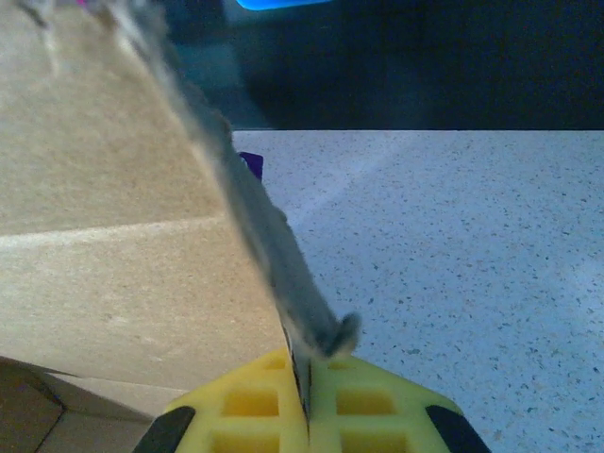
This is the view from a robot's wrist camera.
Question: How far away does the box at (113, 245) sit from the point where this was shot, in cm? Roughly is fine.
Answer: About 8 cm.

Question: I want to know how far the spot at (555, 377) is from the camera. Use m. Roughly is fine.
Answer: About 0.20 m from the camera.

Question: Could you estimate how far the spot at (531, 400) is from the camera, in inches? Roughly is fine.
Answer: Maybe 8 in.

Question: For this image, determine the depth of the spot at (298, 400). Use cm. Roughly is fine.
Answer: Around 7 cm.

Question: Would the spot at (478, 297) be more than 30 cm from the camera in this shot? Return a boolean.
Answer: false

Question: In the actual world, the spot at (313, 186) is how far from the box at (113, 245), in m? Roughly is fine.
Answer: That's roughly 0.31 m.

